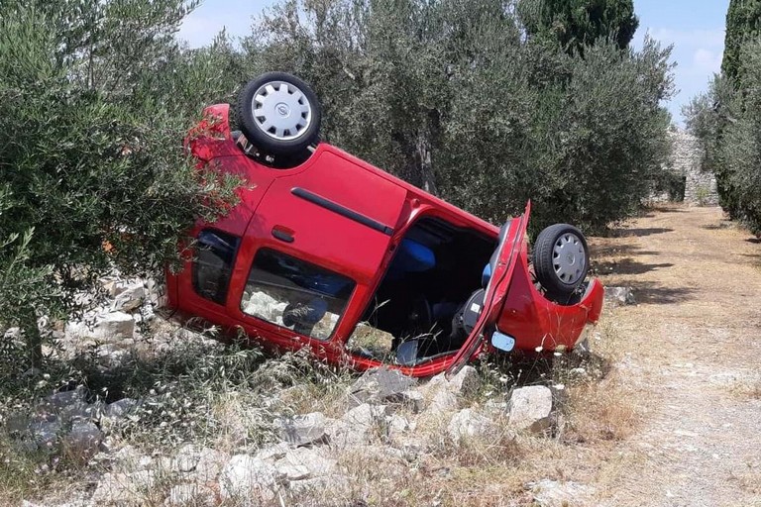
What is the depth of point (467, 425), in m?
4.89
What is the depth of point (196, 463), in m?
4.27
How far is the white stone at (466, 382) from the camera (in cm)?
573.4
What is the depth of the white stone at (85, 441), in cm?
445.3
